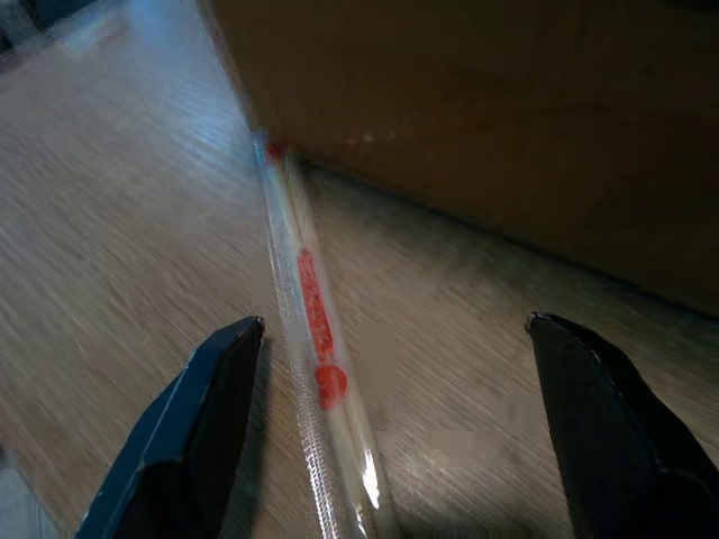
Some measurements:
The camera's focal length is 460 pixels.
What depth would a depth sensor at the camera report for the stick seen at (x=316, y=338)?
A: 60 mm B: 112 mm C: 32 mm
B
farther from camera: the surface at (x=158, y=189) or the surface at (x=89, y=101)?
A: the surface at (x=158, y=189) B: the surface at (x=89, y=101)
B
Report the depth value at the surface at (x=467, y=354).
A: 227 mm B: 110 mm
B
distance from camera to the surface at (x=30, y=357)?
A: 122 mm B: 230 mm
A
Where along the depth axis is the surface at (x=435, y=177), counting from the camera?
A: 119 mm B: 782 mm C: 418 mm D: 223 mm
A
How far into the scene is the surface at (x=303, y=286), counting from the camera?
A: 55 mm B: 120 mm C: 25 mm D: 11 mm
B
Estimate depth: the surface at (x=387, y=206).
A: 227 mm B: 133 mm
B
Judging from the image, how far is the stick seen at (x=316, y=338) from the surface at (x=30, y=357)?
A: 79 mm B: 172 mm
A
